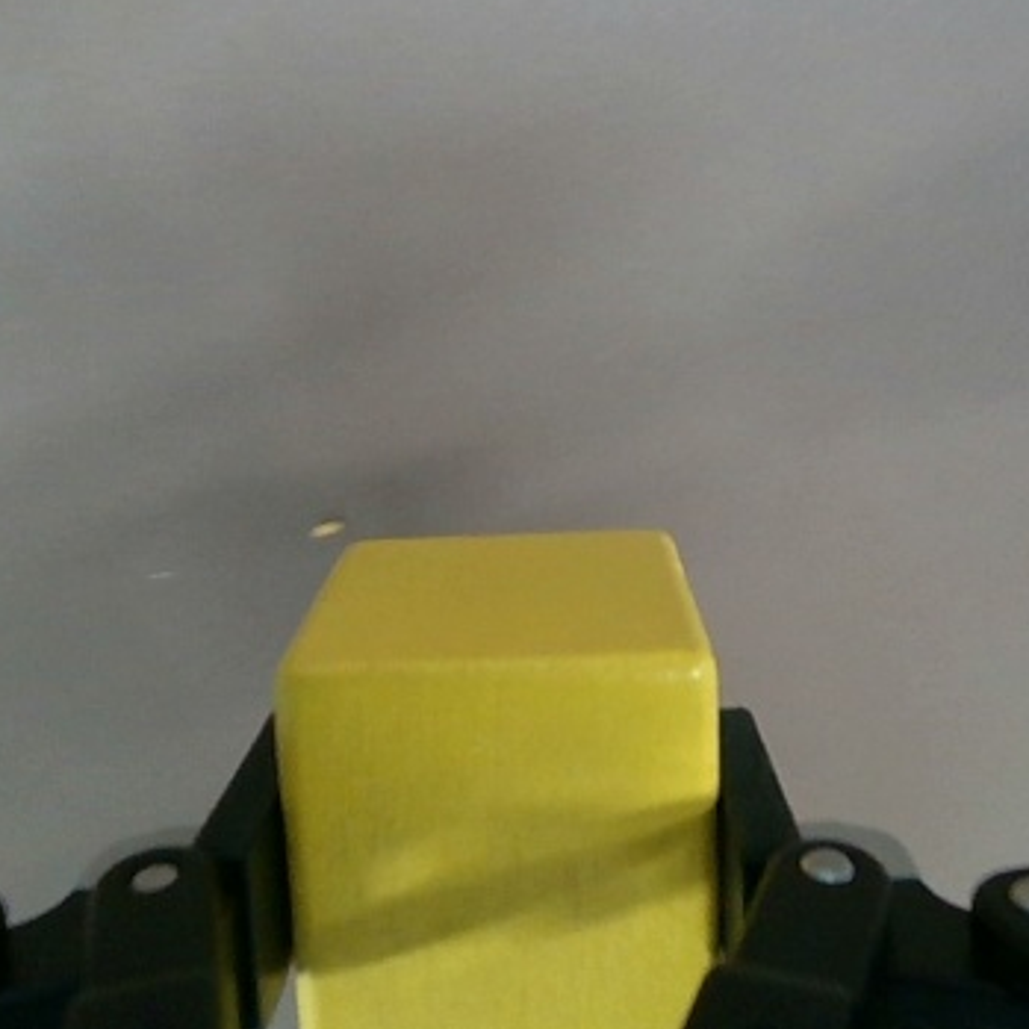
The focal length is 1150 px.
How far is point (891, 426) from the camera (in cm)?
29.0
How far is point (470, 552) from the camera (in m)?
0.163
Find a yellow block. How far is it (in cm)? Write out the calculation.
Pixel: (499, 703)
Endpoints: (284, 791), (714, 791)
Size in pixels = 714 − 284 = 430 px
Physical size ≈ 4.8 cm
Distance from the camera = focal length × physical size / size in pixels = 1150 × 4.8 / 430 = 12.8 cm
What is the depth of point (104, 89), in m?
0.253
